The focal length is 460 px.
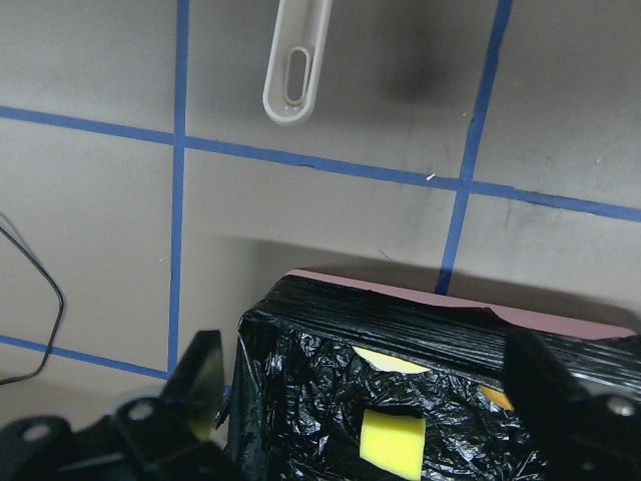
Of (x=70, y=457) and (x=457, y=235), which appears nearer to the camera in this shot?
(x=70, y=457)

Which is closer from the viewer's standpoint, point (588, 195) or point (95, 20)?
point (588, 195)

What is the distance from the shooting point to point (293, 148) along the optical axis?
38.0 cm

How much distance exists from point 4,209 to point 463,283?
0.425 m

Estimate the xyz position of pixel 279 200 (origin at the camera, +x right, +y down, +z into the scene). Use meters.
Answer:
(-0.038, -0.032, 0.391)

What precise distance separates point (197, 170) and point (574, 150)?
302 mm

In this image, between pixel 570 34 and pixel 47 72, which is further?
pixel 47 72

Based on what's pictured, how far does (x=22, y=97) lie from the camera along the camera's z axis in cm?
40.7

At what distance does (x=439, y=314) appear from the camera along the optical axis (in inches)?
13.13

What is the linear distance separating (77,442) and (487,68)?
13.71 inches

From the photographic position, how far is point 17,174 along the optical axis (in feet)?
1.397

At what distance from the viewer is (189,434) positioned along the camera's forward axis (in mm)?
92

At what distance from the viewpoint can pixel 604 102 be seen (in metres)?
0.342

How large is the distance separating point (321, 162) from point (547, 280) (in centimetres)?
20.6

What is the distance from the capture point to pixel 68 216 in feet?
1.404

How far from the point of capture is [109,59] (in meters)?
0.395

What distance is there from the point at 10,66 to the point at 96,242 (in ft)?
0.549

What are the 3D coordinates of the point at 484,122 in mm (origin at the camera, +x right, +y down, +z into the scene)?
(123, -90, 357)

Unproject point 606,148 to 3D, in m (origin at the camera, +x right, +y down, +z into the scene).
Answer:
(0.212, -0.068, 0.347)

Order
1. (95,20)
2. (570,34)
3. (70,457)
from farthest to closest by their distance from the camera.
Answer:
1. (95,20)
2. (570,34)
3. (70,457)

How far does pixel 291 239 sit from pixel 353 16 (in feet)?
0.601

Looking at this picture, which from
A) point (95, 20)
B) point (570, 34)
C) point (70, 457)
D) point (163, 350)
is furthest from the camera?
point (163, 350)

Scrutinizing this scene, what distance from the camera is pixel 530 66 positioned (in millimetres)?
344
